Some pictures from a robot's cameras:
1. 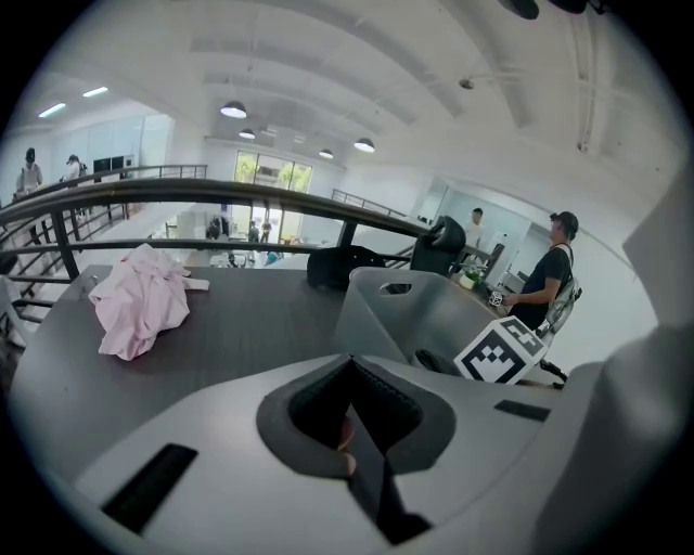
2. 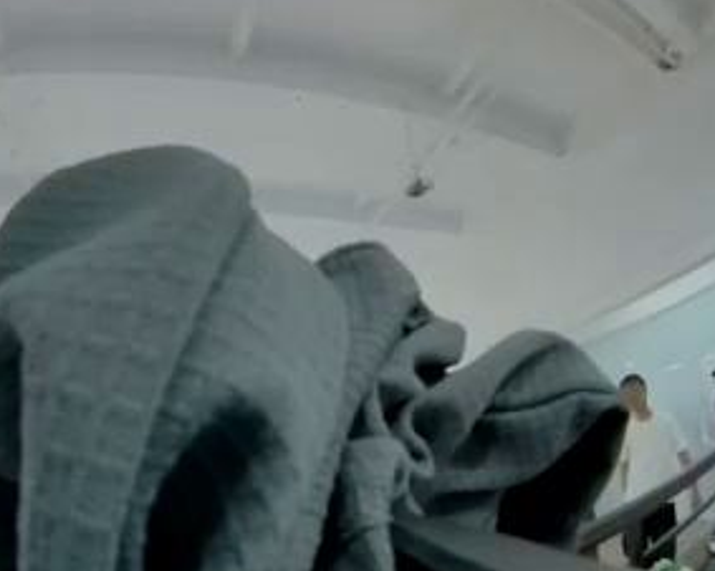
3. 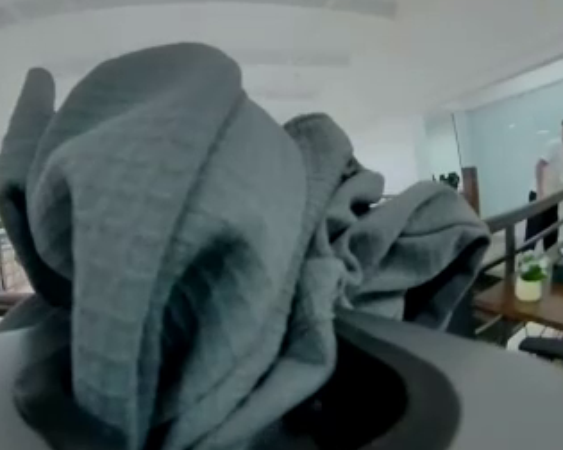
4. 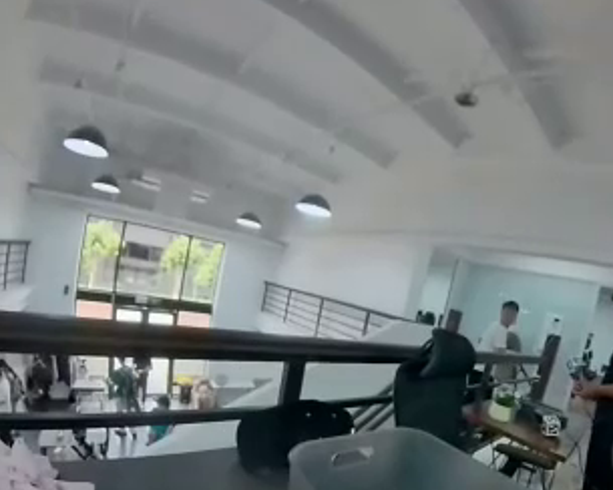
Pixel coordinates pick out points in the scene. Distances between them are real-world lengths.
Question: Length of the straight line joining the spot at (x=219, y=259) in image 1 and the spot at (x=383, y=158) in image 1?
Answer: Around 585.0 centimetres.

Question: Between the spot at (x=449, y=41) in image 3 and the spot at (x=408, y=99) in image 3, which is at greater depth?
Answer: Looks like the spot at (x=408, y=99) in image 3.

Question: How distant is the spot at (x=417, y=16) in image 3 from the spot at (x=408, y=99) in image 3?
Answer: Close to 124.2 centimetres.

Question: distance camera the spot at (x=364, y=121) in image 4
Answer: 459.1 centimetres, roughly.

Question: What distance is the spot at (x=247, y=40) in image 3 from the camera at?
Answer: Estimated at 348.8 centimetres.

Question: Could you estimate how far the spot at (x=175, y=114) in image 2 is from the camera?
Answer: Estimated at 241.3 centimetres.

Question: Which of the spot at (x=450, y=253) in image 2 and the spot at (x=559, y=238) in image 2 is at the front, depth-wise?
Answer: The spot at (x=559, y=238) in image 2 is in front.

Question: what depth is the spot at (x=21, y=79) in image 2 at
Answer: Maybe 165.3 centimetres.

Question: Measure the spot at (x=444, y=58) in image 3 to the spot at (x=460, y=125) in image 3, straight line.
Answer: ~191.8 centimetres

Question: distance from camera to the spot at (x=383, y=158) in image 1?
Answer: It's roughly 441.6 centimetres from the lens.

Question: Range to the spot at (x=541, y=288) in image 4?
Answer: I'd say 407.1 centimetres.

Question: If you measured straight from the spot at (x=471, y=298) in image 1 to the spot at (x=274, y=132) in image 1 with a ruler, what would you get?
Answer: approx 667.7 centimetres

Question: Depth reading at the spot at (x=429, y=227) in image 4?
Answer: Around 438.2 centimetres.

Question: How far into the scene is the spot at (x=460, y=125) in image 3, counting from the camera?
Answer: Roughly 444.8 centimetres from the viewpoint.

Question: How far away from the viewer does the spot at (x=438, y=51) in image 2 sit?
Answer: Looks like 243.4 centimetres.

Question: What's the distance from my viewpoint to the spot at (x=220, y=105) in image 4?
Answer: Roughly 478.7 centimetres.

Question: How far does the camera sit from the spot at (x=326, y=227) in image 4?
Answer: The camera is 630.4 centimetres from the spot at (x=326, y=227) in image 4.

